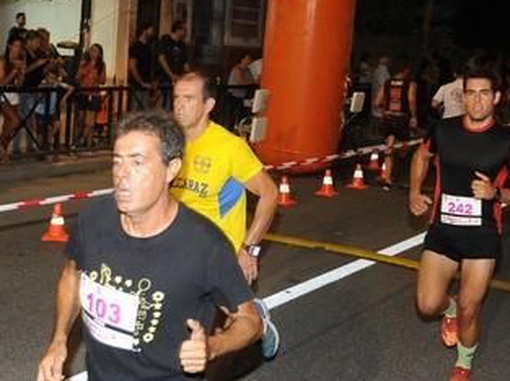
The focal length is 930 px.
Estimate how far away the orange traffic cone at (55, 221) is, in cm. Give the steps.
Opposite edges: (56, 203), (56, 243)
True size ≈ 38.1 cm
Apparent size = 243 - 203 = 40 px
Depth = focal length · true size / apparent size = 930 · 38.1 / 40 = 885.8 cm
